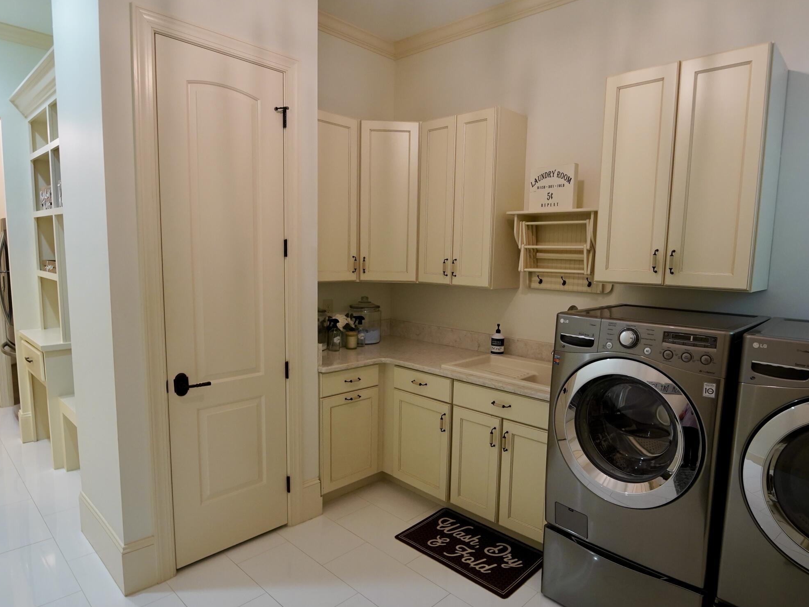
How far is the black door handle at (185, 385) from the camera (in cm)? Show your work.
Endpoints: (176, 395), (211, 381)
Physical size ≈ 17.9 cm
Size in pixels = √((211 - 176)² + (395 - 381)²) = 38 px
Focal length ≈ 480 px
Depth = focal length × physical size / size in pixels = 480 × 17.9 / 38 = 226.1 cm
